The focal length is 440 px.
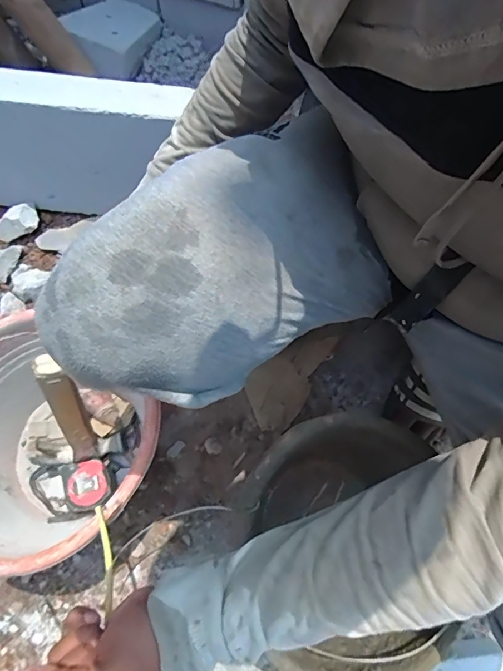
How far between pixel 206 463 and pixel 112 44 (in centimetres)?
85.8

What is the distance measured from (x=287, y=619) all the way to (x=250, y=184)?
0.304 meters

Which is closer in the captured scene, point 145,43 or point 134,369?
point 134,369

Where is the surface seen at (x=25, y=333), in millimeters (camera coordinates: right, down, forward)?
(-289, -2, 565)

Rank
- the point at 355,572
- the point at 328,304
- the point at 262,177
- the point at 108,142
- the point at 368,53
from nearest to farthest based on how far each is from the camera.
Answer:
the point at 368,53 → the point at 355,572 → the point at 262,177 → the point at 328,304 → the point at 108,142

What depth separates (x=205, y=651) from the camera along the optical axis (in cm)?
28.3

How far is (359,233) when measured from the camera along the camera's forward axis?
0.390 metres

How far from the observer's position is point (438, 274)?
0.357 meters

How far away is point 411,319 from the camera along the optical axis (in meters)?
0.414

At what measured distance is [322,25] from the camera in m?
0.230

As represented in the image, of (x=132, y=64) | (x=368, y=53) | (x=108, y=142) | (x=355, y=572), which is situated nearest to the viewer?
(x=368, y=53)

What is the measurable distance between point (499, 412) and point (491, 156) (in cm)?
25.2

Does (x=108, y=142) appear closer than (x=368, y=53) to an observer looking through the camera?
No

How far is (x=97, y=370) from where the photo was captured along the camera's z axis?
295 millimetres

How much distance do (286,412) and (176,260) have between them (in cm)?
45.2

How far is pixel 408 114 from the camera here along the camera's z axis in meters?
0.252

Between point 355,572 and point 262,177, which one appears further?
point 262,177

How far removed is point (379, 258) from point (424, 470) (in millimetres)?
195

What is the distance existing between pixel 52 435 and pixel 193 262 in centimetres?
46.0

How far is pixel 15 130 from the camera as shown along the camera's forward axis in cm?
63.8

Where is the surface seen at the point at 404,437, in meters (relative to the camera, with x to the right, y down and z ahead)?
(0.179, 0.119, 0.516)

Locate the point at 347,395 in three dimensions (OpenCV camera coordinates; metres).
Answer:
(0.157, 0.098, 0.722)

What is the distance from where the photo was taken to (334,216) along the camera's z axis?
37.4 centimetres
